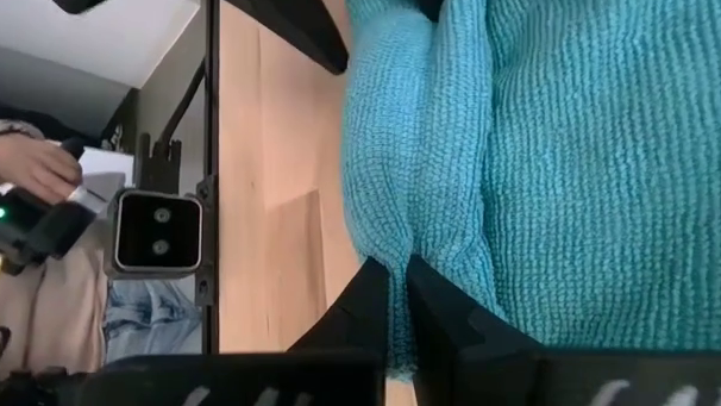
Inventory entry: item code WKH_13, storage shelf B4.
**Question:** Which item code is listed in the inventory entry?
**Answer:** WKH_13

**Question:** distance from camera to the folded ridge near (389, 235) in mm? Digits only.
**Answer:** 103

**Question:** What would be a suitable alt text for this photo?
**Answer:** A black gripper pinches a fold of a ribbed teal cloth on a light wooden surface.

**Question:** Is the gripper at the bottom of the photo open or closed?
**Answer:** The gripper is closed, with its jaws pinching the fabric.

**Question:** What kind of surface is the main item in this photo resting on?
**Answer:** A light wooden surface

